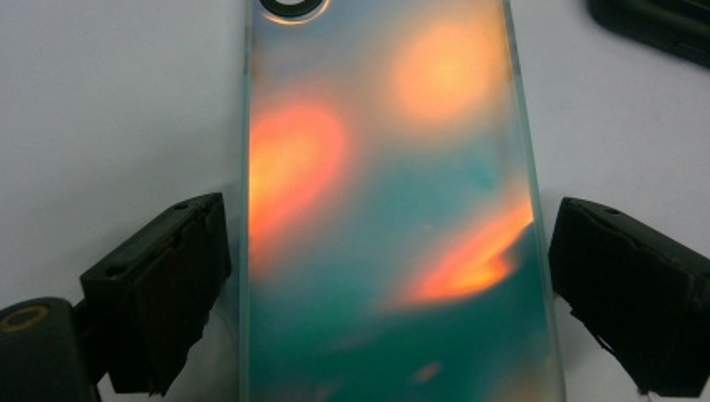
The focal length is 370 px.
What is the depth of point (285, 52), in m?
0.11
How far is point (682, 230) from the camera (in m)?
0.10
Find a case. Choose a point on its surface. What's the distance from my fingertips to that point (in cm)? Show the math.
Where the fingertips would meet: at (386, 225), depth ≈ 11.4 cm
Case: at (389, 208), depth ≈ 9.1 cm
Ahead = object depth - fingertip depth = 9.1 - 11.4 = -2.3 cm
Right of the fingertips ≈ -0.1 cm
Down from the fingertips ≈ -0.6 cm
Distance = √(ahead² + right² + down²) = √((-2.3)² + (-0.1)² + (-0.6)²) = 2.4 cm
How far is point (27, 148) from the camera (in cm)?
10.0
